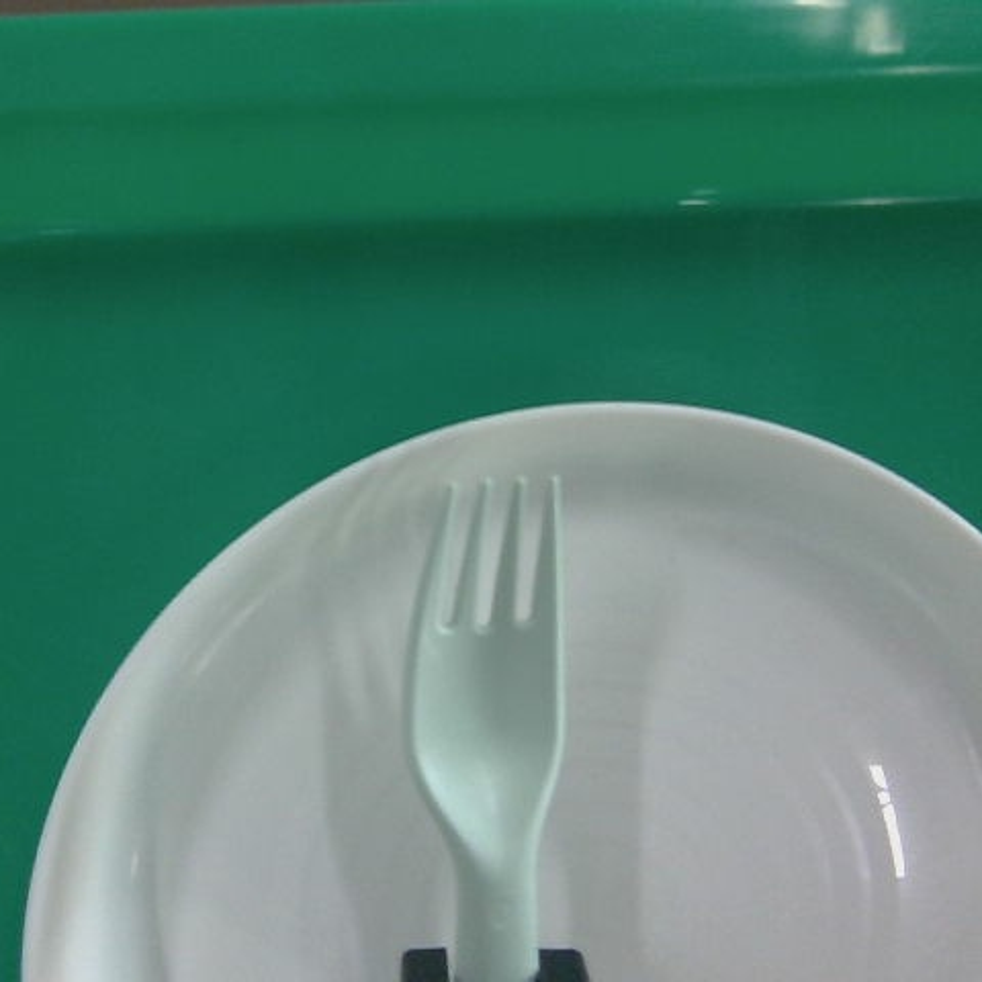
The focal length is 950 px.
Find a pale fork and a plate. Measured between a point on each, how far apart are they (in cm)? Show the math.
Pale fork: at (485, 698), depth ≈ 15.8 cm
Plate: at (753, 698), depth ≈ 16.9 cm
Offset across the image ≈ 4.8 cm
Depth offset = 16.9 - 15.8 = 1.1 cm
Total distance = √(offset across the image² + depth offset²) = √(4.8² + 1.1²) = 4.9 cm
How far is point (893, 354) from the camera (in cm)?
17.2
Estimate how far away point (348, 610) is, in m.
0.16
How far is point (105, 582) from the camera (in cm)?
16.7
